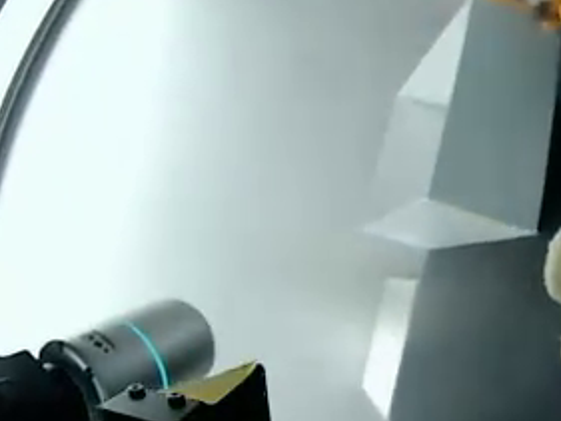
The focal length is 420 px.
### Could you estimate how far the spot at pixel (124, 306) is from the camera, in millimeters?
1663 millimeters

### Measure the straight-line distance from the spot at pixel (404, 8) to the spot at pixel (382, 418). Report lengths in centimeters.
186.8 centimeters

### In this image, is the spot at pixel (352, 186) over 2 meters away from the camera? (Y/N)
N

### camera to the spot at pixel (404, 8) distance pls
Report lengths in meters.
1.819 meters

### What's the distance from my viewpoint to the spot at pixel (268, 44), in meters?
1.803 meters

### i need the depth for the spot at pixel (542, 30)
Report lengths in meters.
0.452 meters

